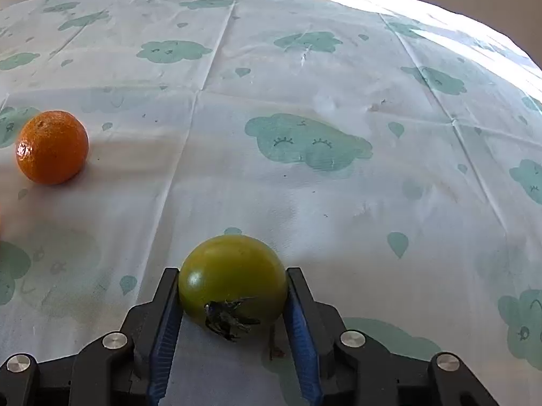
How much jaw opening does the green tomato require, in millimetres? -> Roughly 35 mm.
